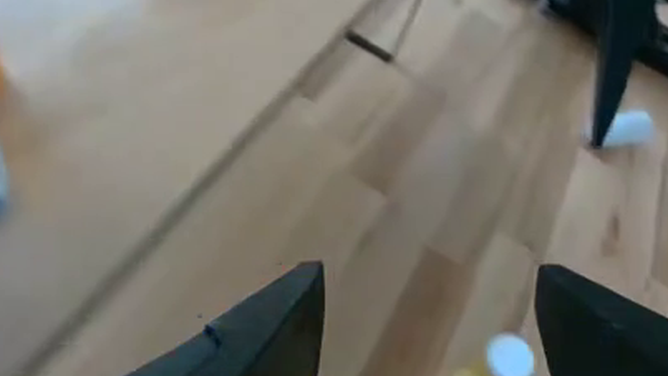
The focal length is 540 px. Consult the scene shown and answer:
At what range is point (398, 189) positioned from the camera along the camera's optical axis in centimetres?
42.0

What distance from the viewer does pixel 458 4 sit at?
584mm

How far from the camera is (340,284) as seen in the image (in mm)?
364

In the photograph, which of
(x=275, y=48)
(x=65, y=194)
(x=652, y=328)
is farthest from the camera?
(x=275, y=48)

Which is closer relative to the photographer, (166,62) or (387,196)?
(166,62)

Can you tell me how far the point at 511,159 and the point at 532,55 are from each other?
0.535 ft

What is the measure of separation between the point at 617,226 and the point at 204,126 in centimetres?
38.5

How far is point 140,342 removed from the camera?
0.32m

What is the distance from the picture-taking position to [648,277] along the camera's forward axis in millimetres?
429

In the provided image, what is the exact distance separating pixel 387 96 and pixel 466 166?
9.4 centimetres

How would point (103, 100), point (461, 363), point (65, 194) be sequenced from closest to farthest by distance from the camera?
point (65, 194)
point (103, 100)
point (461, 363)

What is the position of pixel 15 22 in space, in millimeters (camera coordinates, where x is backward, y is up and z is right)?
(-231, 67, -128)

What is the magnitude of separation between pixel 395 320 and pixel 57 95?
23.9 cm

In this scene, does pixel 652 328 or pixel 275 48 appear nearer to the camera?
pixel 652 328

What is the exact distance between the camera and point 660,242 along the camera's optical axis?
1.490ft

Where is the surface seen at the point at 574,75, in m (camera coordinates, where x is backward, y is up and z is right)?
(-0.565, 0.124, 0.264)

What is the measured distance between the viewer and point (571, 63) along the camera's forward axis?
575 mm

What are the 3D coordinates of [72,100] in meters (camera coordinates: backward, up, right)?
(-0.216, 0.033, -0.099)

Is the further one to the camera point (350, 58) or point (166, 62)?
point (350, 58)

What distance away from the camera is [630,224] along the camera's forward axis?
45.8cm

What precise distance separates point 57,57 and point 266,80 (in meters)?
0.08

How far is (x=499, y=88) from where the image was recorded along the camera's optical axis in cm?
52.0

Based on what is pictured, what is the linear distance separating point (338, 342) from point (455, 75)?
0.29 meters
